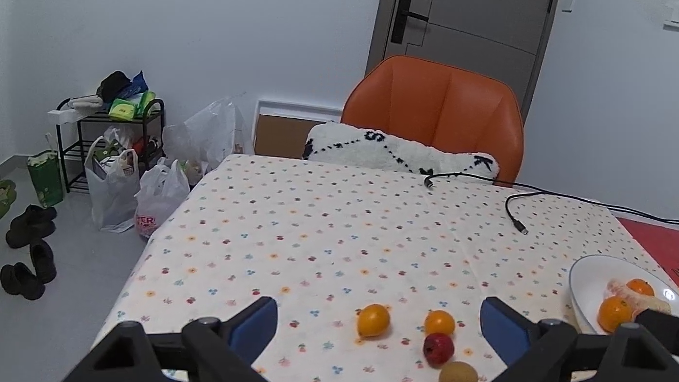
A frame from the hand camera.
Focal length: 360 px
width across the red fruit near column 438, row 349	2.4 cm
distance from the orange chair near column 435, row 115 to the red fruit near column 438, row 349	79.8 cm
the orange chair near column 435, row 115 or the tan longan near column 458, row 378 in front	the tan longan
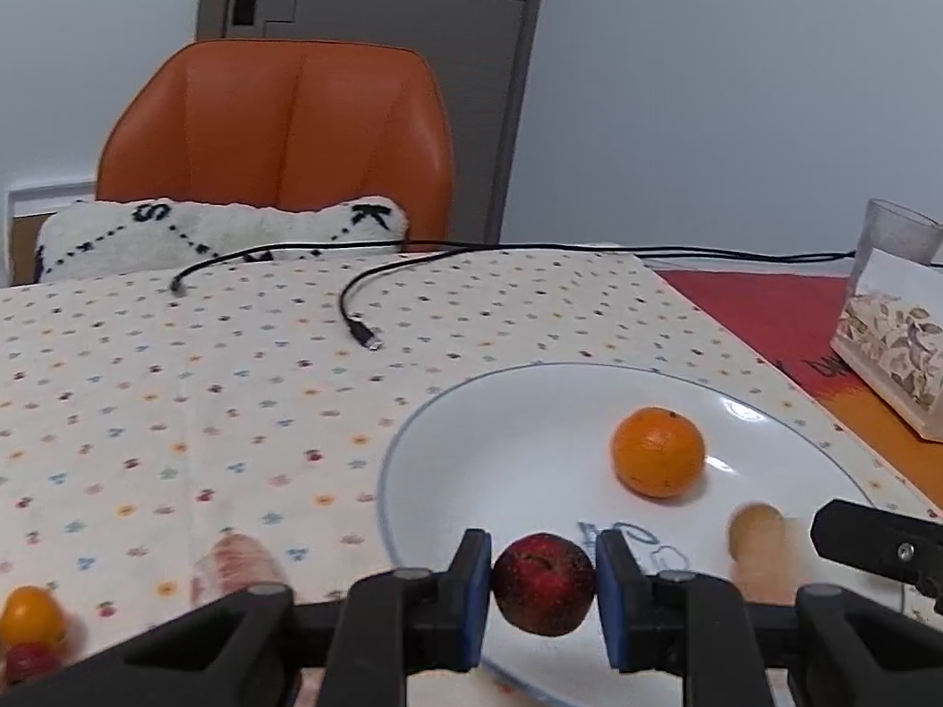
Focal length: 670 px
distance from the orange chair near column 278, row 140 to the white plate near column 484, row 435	69.2 cm
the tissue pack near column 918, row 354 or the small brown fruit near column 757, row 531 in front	the small brown fruit
